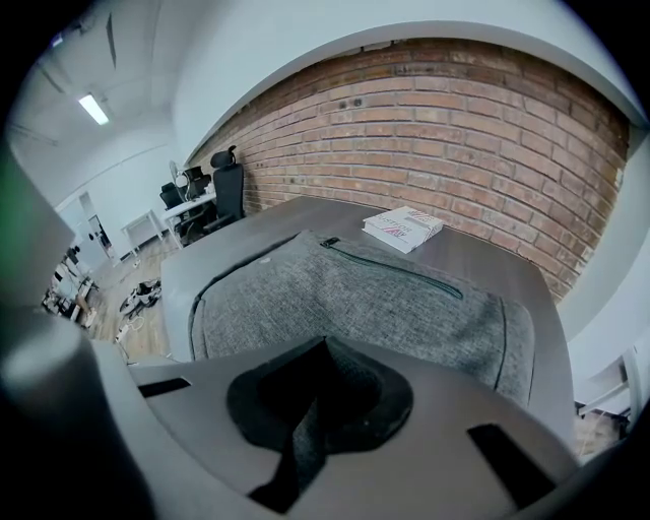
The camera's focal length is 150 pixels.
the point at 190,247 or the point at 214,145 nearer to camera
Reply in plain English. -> The point at 190,247, I think.
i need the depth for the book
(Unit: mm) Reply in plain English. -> About 422 millimetres from the camera.
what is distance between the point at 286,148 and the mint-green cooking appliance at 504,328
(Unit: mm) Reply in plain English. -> There isn't a mint-green cooking appliance in this view.
